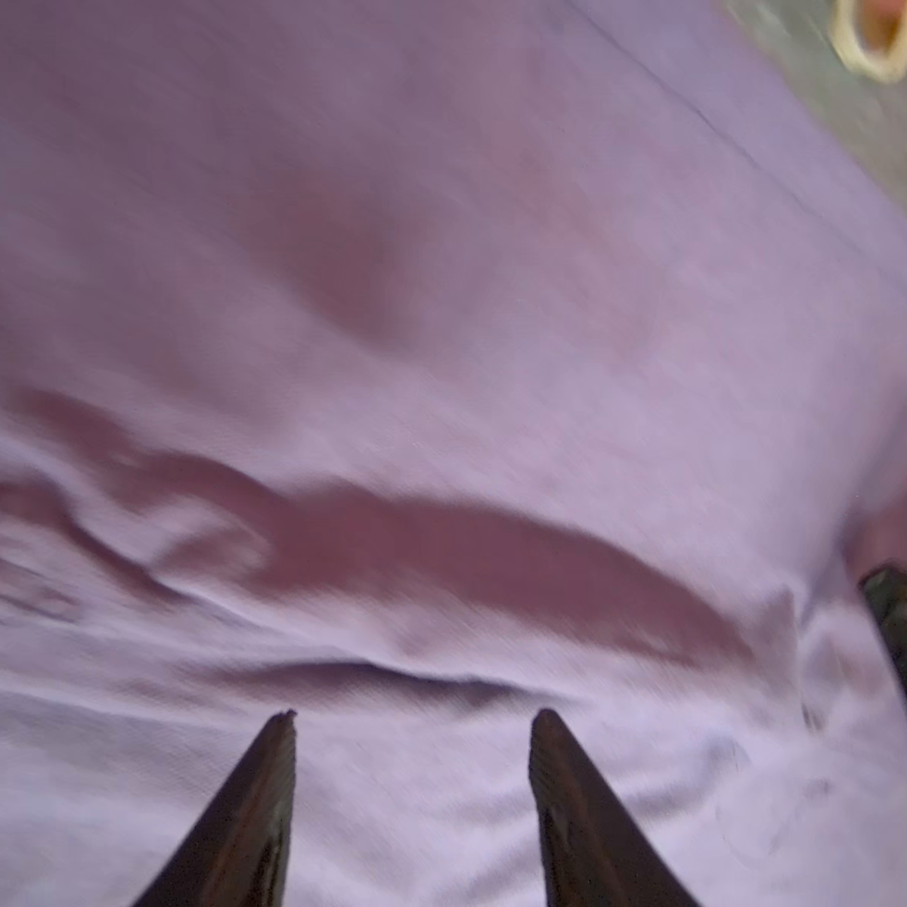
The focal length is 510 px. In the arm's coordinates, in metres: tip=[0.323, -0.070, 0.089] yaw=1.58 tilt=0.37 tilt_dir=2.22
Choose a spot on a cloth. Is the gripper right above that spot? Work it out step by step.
Cloth: at (391, 366)
Going straight down, the gripper lands at: (337, 556)
Error right in the image ≈ 0.019 m
Error up in the image ≈ 0.057 m
Image right, in the arm's axes = (cos(yaw), sin(yaw)) = (cos(1.58), sin(1.58)) = (-0.009, 1.000)
Image up, in the arm's axes = (-sin(yaw), cos(yaw)) = (-1.000, -0.009)
Move = error right × image right + error up × image up = 0.019 × (-0.009, 1.000) + 0.057 × (-1.000, -0.009) = (-0.057, 0.018) m
New position = tip + move = (0.323, -0.070) + (-0.057, 0.018) = (0.266, -0.052) m
Length of the move = √((-0.057)² + 0.018²) = 0.060 m
Lined up (within 0.02 m)? 0.060 ≥ 0.02, so no
